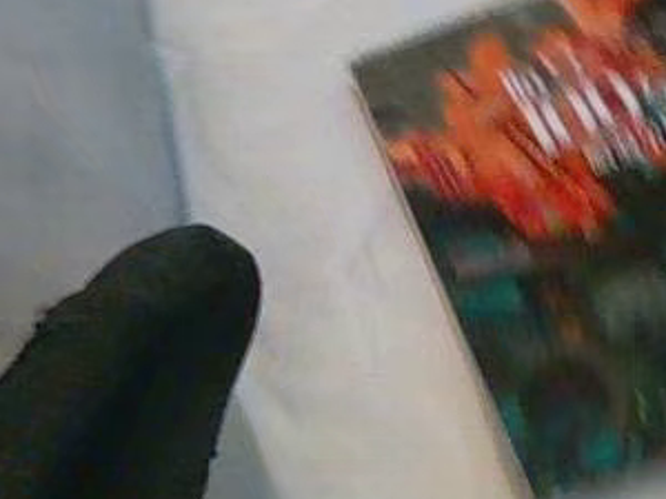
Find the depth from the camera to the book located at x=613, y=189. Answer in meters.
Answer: Approx. 0.320 meters.
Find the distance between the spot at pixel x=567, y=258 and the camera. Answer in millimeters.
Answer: Approx. 309 millimeters.
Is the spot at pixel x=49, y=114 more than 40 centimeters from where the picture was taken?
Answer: No.
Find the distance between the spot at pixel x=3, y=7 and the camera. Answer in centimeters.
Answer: Approx. 28.5 centimeters.
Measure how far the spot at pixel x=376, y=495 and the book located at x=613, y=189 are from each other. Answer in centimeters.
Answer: Approx. 13.6 centimeters.
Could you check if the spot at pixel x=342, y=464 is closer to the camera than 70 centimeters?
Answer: Yes.
